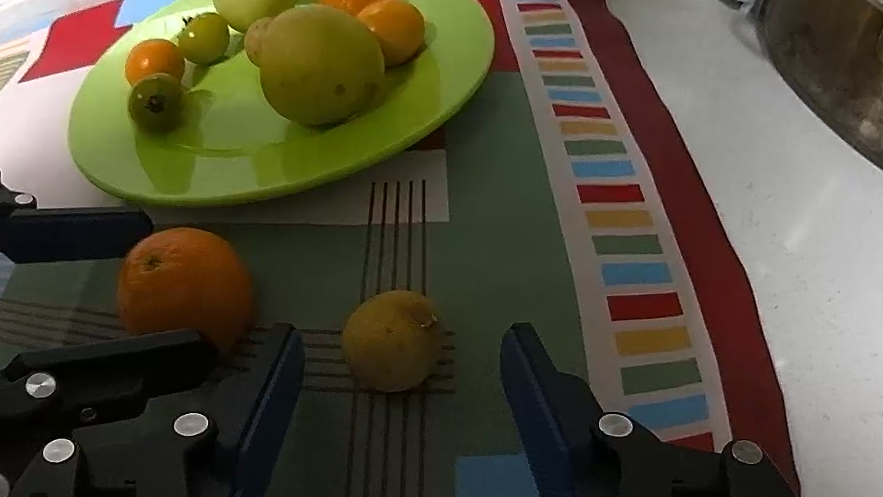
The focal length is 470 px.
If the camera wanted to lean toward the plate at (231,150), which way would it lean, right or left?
Left.
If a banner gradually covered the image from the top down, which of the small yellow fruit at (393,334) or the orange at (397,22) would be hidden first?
The orange.
